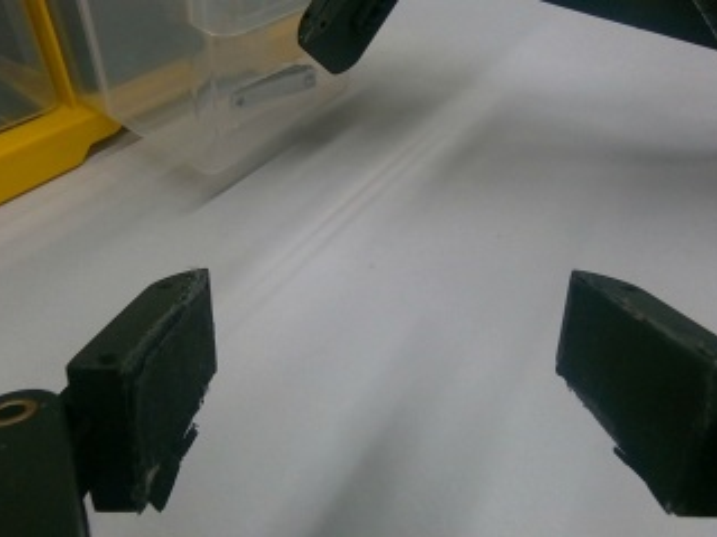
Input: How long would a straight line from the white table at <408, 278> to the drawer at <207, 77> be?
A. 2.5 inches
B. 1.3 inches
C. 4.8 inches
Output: C
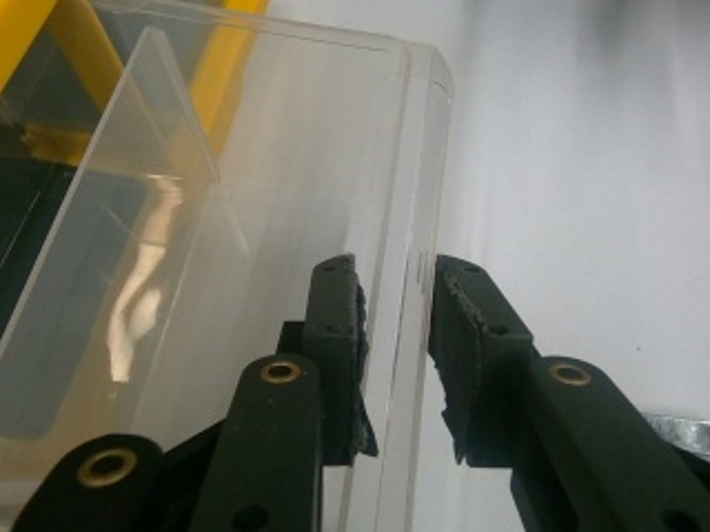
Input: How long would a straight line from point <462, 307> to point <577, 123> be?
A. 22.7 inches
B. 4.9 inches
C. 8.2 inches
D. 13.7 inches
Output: C
